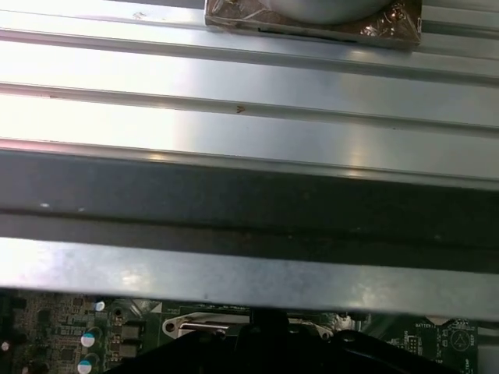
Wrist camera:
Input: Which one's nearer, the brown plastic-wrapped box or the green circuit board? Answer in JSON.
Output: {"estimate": "green circuit board"}
